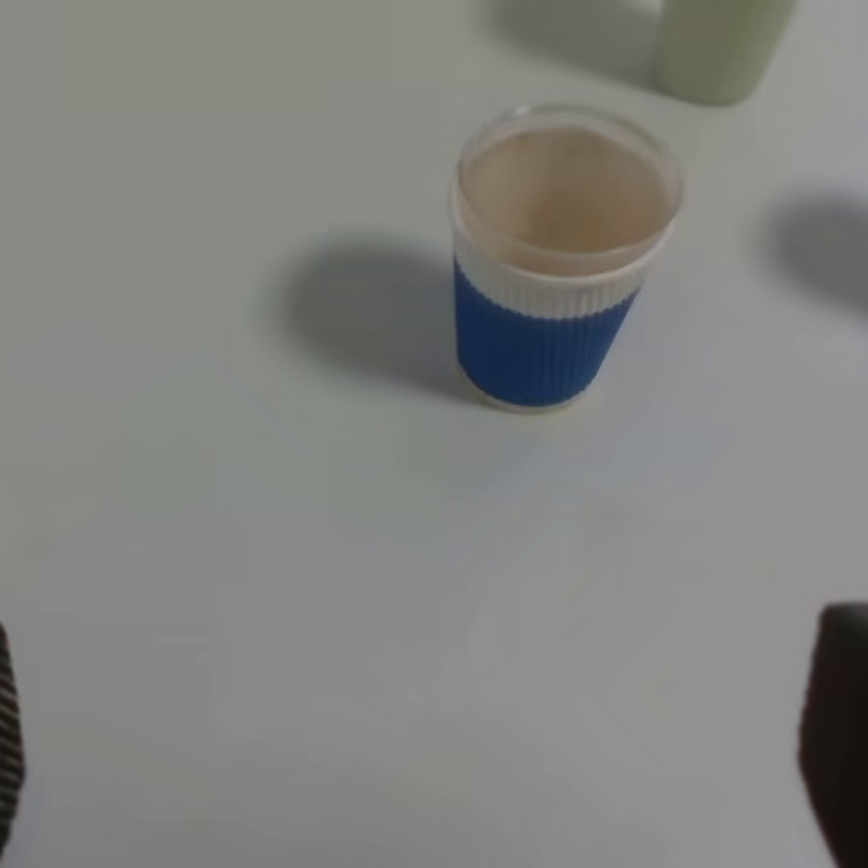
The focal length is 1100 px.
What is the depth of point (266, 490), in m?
0.255
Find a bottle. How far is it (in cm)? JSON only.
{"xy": [718, 44], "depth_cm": 30.4}
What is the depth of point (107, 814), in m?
0.216
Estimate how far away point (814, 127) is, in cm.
31.9
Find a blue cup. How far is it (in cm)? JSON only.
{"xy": [541, 308], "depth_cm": 22.8}
